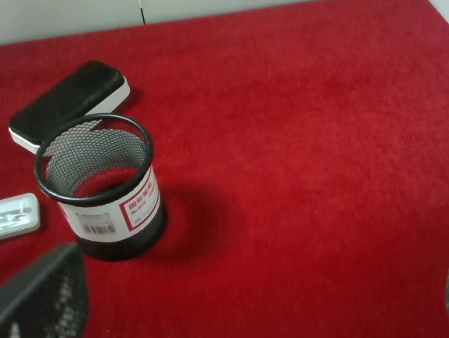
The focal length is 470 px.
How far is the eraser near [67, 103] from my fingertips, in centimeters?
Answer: 43.3
